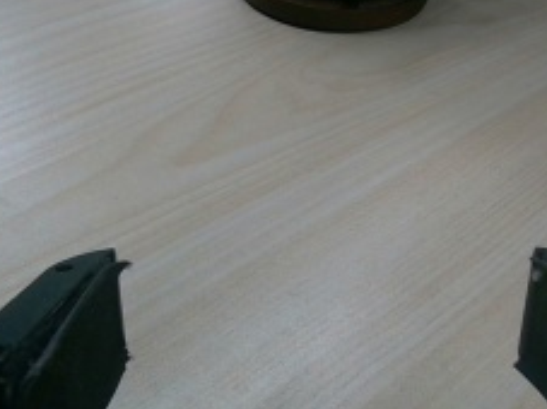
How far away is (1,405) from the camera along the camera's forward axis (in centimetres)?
6.1

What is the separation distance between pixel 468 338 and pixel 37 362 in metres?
0.12

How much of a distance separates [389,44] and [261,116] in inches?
3.46

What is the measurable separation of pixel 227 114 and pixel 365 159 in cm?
6.0

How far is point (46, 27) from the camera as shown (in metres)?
0.26

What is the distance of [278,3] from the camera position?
265 mm

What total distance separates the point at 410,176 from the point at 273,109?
64mm

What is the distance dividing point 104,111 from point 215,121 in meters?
0.04

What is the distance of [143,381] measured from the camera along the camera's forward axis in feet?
0.45

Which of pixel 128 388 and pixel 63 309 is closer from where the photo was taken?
pixel 63 309

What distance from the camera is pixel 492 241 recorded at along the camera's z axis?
0.578 ft

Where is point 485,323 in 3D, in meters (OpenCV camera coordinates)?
(0.064, 0.036, 0.153)

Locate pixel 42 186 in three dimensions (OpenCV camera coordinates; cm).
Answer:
(-8.1, -0.6, 18.4)

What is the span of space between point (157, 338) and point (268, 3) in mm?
188

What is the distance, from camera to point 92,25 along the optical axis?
26.3 centimetres

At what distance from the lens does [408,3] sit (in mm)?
270

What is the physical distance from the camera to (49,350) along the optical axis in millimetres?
69

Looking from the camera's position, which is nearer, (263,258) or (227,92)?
(263,258)

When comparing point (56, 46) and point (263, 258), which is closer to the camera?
point (263, 258)

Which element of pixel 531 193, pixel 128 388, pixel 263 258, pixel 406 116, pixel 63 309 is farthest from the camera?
pixel 406 116

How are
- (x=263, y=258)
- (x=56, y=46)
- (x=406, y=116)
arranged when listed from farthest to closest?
1. (x=56, y=46)
2. (x=406, y=116)
3. (x=263, y=258)

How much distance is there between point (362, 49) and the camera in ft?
0.85

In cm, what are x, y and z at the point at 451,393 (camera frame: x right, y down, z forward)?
(4.8, 5.1, 13.8)
